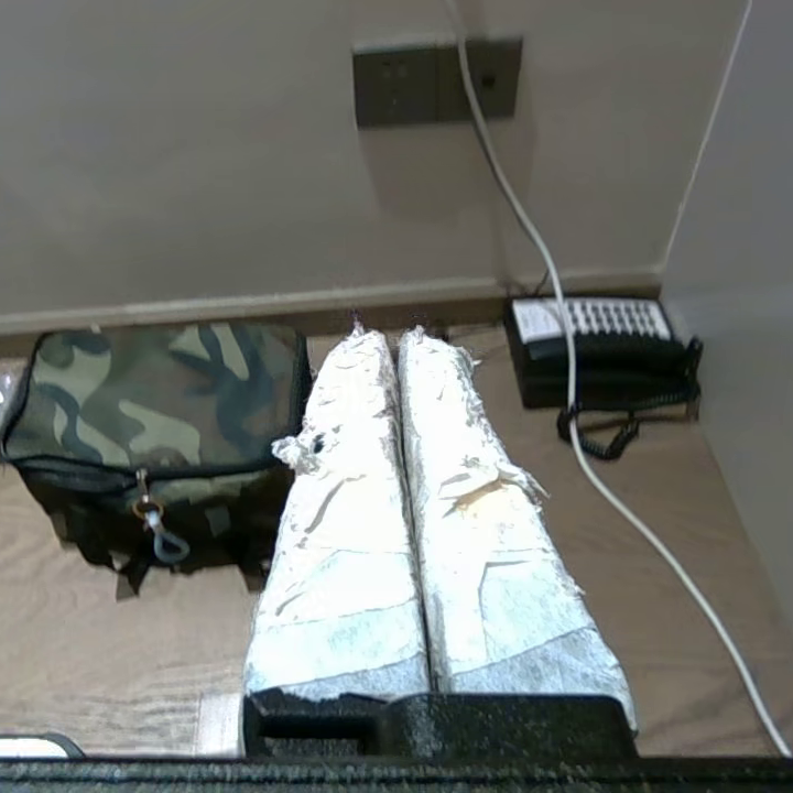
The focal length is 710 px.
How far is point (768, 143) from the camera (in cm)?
68.7
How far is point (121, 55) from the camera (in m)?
0.725
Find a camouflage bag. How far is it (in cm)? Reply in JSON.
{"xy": [150, 414], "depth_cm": 74.2}
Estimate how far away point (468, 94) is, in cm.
75.8
